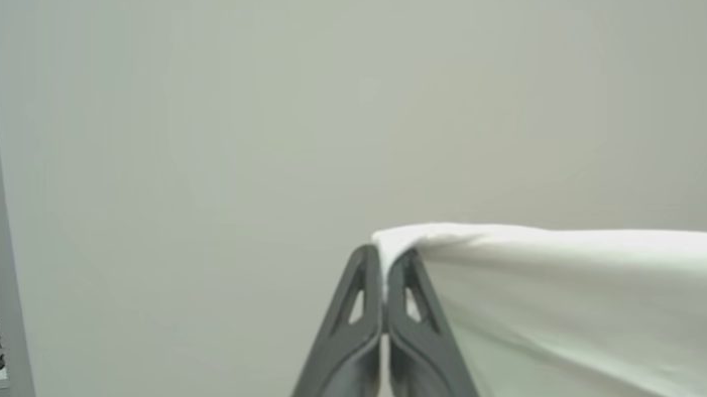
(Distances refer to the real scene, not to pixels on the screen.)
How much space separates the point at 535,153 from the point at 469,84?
10.3cm

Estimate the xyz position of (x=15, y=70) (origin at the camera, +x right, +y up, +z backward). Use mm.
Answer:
(-326, 124, -481)

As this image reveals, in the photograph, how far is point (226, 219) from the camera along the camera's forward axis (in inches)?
20.38

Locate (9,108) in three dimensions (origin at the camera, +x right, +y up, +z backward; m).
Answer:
(-0.337, 0.089, -0.487)

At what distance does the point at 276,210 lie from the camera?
20.43 inches

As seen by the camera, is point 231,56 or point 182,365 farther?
point 182,365

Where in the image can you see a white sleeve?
[607, 336]

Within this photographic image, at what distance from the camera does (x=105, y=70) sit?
48.5 centimetres

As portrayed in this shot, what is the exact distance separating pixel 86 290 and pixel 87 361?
85 mm

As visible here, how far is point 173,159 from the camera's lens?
50.4cm

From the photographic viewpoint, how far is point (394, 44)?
0.496m

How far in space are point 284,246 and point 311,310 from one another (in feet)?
0.261

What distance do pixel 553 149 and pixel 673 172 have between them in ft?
0.473

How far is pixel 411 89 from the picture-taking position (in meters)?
0.505

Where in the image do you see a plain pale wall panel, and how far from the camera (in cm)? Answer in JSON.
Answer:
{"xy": [427, 33], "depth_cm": 49.6}

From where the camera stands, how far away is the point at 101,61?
0.483 m

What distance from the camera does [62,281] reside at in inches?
20.52
